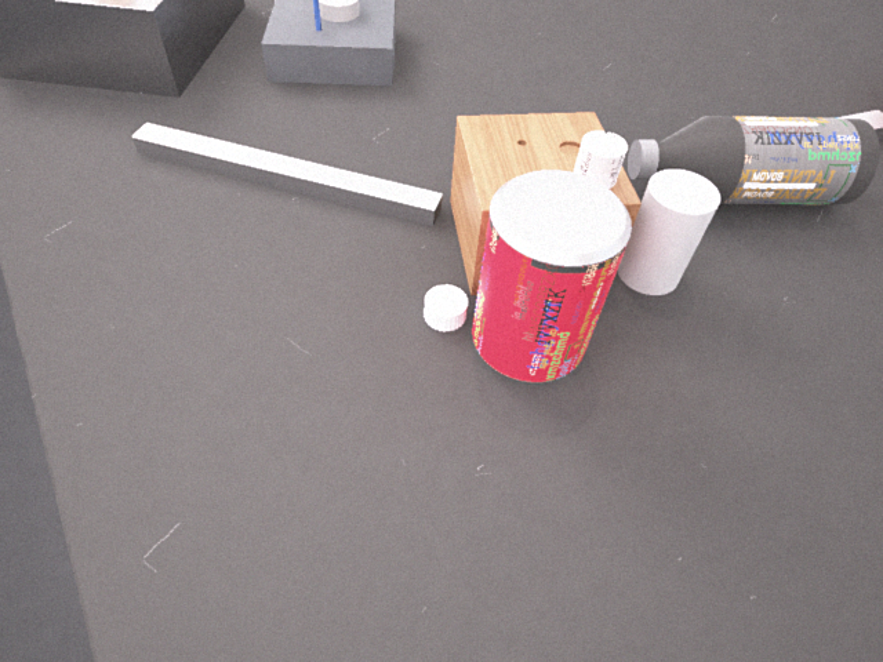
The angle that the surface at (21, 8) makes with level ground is 90°.
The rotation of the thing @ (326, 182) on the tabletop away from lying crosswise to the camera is 17°.
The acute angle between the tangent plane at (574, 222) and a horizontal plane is 0°.
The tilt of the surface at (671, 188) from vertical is 90°.
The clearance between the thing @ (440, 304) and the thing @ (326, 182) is 7.5 centimetres.
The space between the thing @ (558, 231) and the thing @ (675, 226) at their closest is 5.5 centimetres.
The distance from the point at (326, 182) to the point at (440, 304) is 14.9 centimetres.
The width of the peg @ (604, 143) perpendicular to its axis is 2.7 centimetres.
